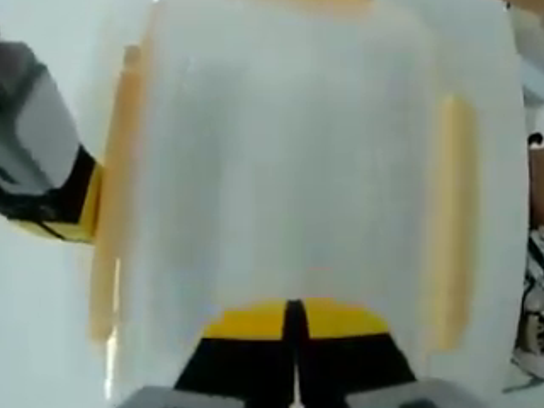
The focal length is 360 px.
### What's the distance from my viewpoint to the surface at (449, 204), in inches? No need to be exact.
Estimated at 9 in.

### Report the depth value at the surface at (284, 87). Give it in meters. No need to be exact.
0.21 m or so.

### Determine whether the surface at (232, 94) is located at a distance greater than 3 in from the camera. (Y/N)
Y.

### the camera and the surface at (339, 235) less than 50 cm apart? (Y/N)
Y.

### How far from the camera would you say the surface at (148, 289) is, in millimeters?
Maybe 199 mm.

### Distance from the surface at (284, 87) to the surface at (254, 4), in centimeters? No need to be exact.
Approximately 6 cm.

